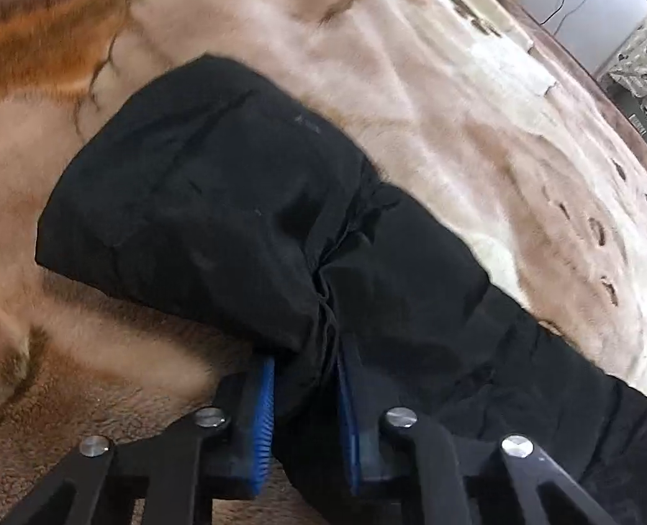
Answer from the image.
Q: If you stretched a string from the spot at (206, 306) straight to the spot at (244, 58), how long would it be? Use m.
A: approx 0.146 meters
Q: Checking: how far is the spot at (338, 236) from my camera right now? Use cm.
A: I'd estimate 14.1 centimeters.
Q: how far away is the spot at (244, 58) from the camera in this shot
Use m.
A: 0.185 meters, roughly.
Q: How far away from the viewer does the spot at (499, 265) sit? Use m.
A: 0.220 meters.
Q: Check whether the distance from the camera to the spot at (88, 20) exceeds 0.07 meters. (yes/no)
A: Yes
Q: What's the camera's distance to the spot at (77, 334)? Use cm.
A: The spot at (77, 334) sits about 12.0 centimeters away.
